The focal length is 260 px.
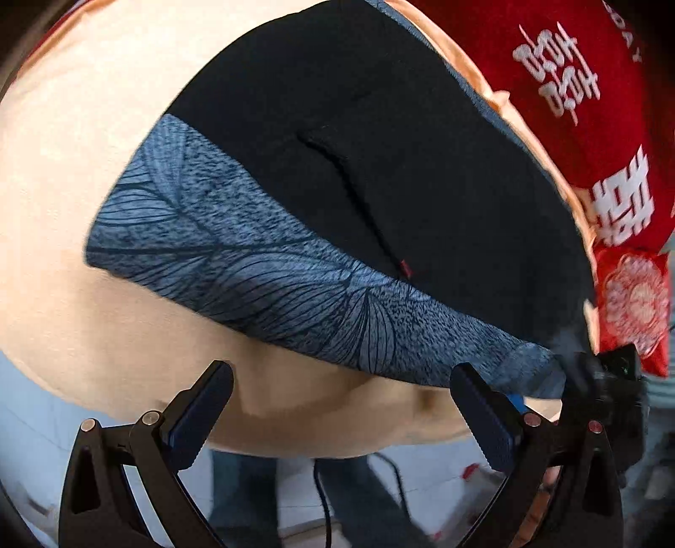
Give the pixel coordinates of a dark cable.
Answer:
(323, 501)

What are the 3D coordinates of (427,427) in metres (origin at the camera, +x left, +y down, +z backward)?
(-0.077, 0.126, -0.196)

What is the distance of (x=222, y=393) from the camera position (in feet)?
0.324

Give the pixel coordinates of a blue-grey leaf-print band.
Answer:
(236, 261)

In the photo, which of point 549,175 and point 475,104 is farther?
point 549,175

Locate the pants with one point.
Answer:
[346, 139]

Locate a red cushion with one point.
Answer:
[636,304]

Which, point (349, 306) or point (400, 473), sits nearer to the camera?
point (349, 306)

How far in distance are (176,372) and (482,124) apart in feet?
1.145

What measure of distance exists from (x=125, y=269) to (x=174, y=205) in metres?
0.043

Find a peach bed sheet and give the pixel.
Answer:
[63,261]

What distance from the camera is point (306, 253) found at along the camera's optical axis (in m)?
0.134

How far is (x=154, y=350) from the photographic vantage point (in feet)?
0.337

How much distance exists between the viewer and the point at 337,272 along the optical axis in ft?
0.462

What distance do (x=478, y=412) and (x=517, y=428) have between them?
2.1cm

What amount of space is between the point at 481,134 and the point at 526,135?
221mm

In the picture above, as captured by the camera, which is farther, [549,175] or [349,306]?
[549,175]

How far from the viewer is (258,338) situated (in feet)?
0.432

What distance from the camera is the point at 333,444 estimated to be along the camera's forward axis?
159mm

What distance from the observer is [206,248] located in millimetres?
116

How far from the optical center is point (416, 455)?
0.799 meters

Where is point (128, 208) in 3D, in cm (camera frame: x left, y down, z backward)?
(10.9, -4.0, -9.6)
